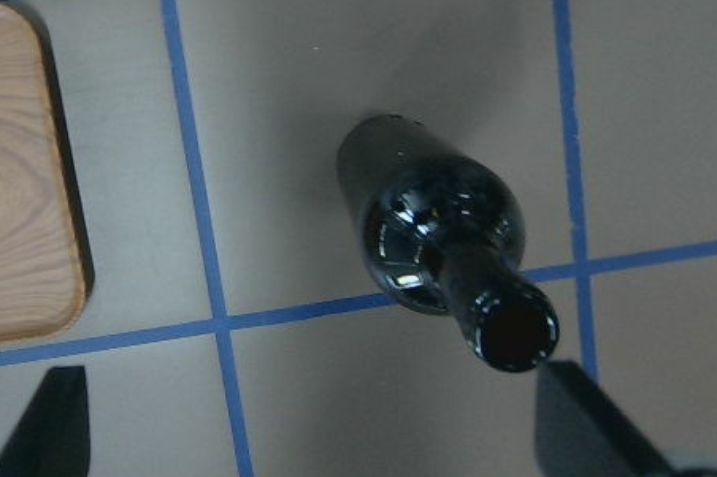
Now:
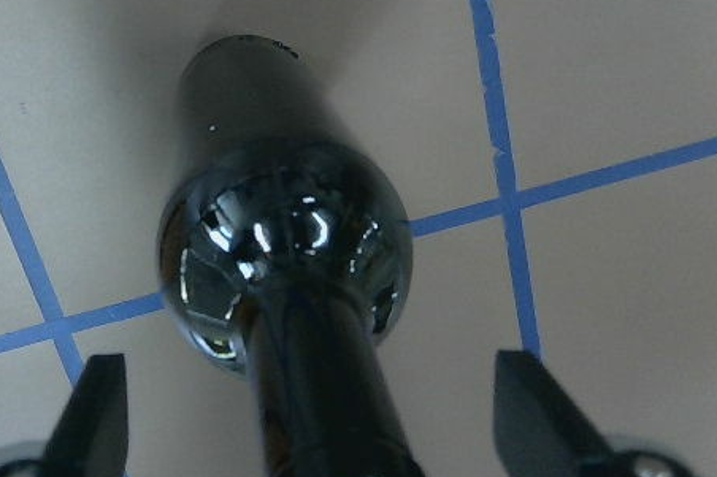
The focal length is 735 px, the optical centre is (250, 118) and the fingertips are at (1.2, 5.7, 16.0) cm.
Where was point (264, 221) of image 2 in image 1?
[435, 204]
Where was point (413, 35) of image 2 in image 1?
[516, 129]
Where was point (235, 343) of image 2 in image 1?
[422, 275]
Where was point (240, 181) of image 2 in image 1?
[417, 183]
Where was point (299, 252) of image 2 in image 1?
[458, 223]
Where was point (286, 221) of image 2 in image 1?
[449, 206]
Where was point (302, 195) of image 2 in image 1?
[459, 193]
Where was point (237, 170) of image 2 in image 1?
[414, 177]
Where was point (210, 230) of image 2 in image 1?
[398, 213]
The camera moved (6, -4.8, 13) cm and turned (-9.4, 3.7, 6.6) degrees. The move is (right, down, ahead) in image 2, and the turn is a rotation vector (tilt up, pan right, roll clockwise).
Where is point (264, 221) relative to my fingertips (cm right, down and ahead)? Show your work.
Same point in image 1: (435, 204)
Lens distortion: small
Without the rotation = (435, 204) rotated by (9.4, -3.7, -6.6) degrees = (386, 64)
Shift in y = 64 - 221 = -157 px
Pixels from centre = 64 - 118 = -54 px
Depth = (focal length * move down - pixels from centre * move ahead) / shift = (735 * (-4.8) - (-54) * 13) / (-157) = (-3528 - (-702)) / (-157) = -2826 / (-157) = 18.0 cm
Right of the camera = (x - centre x) * depth / focal length = (264 - 250) * 18.0 / 735 = 0.3 cm
Down from the camera = (y - centre y) * depth / focal length = (221 - 118) * 18.0 / 735 = 2.5 cm
Offset = (right, down, depth) - fingertips = (0.3, 2.5, 18.0) - (1.2, 5.7, 16.0) = (-0.9, -3.2, 2.0) cm
Is that point where the fingertips would close? no
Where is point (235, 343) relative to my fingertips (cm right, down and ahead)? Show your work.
Same point in image 1: (422, 275)
Lens distortion: small
Without the rotation = (422, 275) rotated by (9.4, -3.7, -6.6) degrees = (379, 134)
Shift in y = 134 - 343 = -209 px
Pixels from centre = 134 - 118 = 16 px
Depth = (focal length * move down - pixels from centre * move ahead) / shift = (735 * (-4.8) - 16 * 13) / (-209) = (-3528 - 208) / (-209) = -3736 / (-209) = 17.9 cm
Right of the camera = (x - centre x) * depth / focal length = (235 - 250) * 17.9 / 735 = -0.4 cm
Down from the camera = (y - centre y) * depth / focal length = (343 - 118) * 17.9 / 735 = 5.5 cm
Offset = (right, down, depth) - fingertips = (-0.4, 5.5, 17.9) - (1.2, 5.7, 16.0) = (-1.6, -0.2, 1.9) cm
Is that point where the fingertips would close? no
